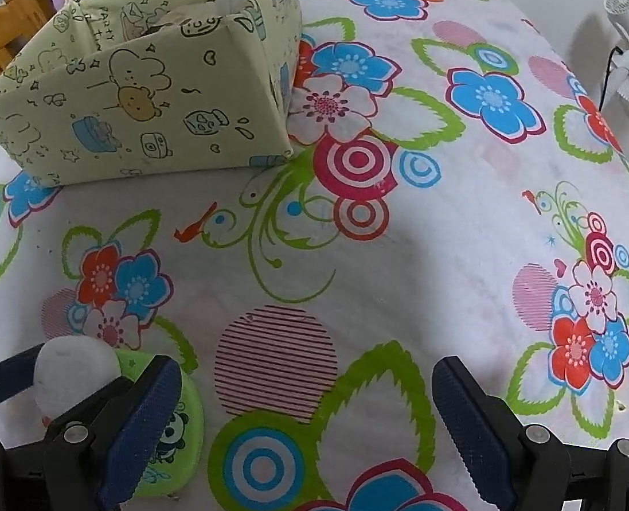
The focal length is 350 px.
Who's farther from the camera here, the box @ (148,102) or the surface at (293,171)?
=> the surface at (293,171)
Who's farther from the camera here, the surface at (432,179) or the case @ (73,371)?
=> the surface at (432,179)
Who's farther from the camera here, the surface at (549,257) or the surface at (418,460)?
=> the surface at (549,257)
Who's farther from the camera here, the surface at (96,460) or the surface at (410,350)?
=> the surface at (410,350)
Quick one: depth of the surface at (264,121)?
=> Roughly 16.3cm from the viewpoint.
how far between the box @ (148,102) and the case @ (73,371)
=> I get 13.4cm.
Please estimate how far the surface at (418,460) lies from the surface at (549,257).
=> Best guess: 13.0cm.
